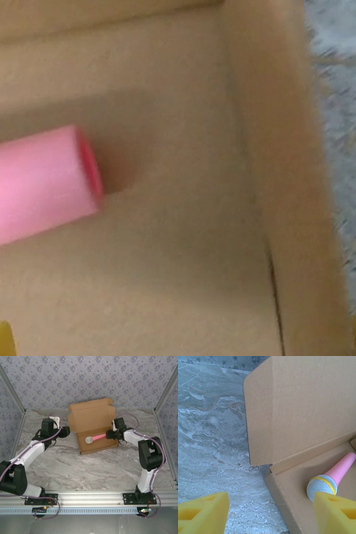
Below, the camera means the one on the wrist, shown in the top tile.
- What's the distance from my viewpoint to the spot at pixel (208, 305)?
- approx. 13.6 cm
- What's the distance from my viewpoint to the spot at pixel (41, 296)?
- approx. 14.3 cm
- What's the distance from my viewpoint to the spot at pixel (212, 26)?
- approx. 13.9 cm
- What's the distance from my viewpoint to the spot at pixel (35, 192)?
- approx. 11.9 cm
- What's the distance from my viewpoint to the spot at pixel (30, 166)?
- approx. 11.9 cm
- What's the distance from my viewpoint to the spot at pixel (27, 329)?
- approx. 14.3 cm
